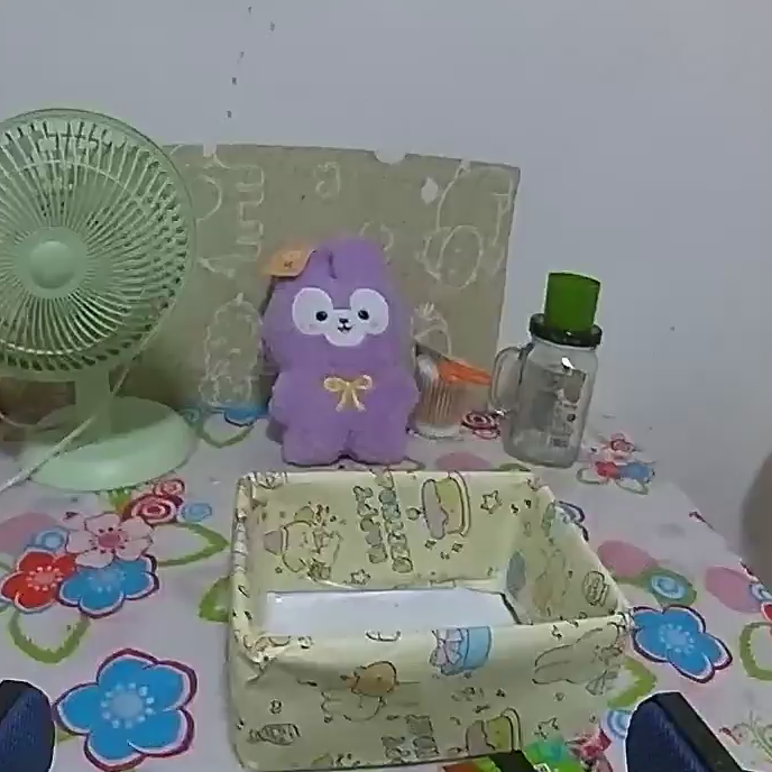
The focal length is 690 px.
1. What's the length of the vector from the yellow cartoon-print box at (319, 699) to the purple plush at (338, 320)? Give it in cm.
40.8
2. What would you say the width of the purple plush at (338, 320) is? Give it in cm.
12.8
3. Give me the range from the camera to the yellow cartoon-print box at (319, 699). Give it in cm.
30.7
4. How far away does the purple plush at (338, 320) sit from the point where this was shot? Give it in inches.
24.7
